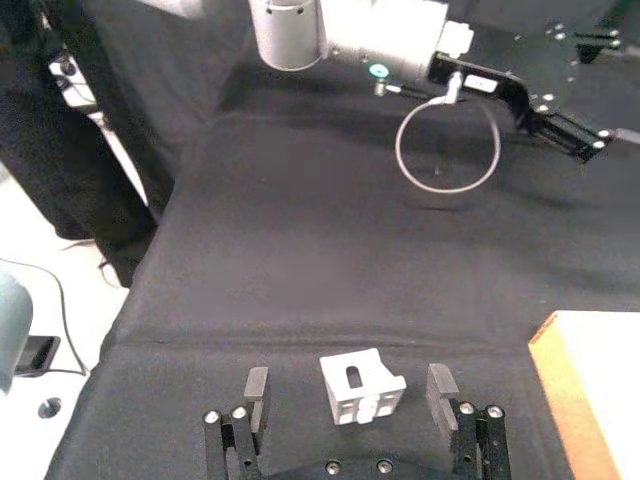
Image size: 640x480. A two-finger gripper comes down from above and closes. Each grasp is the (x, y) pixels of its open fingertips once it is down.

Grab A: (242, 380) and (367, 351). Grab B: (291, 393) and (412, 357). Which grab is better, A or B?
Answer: B

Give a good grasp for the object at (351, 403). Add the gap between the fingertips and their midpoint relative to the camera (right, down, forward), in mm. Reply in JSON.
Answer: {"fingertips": [[305, 395], [406, 371]], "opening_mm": 61, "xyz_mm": [22, 82, 226]}

